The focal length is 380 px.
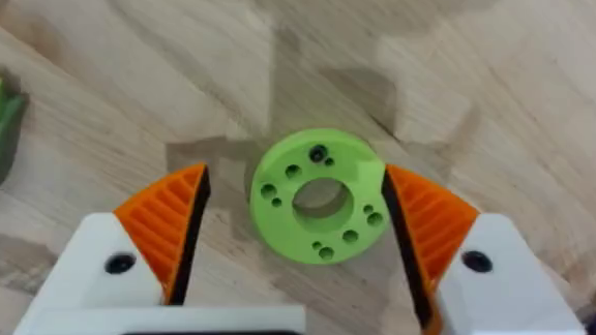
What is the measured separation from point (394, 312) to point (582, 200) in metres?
0.152

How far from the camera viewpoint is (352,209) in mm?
237

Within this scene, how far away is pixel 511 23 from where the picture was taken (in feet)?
0.709

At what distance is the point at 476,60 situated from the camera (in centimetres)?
22.3

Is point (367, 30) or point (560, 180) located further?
point (560, 180)

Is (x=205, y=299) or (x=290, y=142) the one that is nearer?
(x=290, y=142)

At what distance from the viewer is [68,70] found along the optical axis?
212mm

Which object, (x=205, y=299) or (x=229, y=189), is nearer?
(x=229, y=189)

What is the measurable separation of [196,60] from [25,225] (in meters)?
0.161

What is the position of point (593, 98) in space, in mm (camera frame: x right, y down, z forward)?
(182, -42, 236)

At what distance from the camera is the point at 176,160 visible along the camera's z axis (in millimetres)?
235

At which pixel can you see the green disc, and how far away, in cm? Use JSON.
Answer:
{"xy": [317, 209], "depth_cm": 25.2}

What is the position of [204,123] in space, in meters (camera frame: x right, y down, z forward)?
(-0.057, -0.027, 0.228)

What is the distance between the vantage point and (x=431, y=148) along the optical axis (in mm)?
242

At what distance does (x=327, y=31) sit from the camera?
21.2 cm

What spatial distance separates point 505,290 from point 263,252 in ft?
0.579

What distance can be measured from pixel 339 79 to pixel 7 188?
0.220 metres

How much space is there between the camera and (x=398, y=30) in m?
0.214
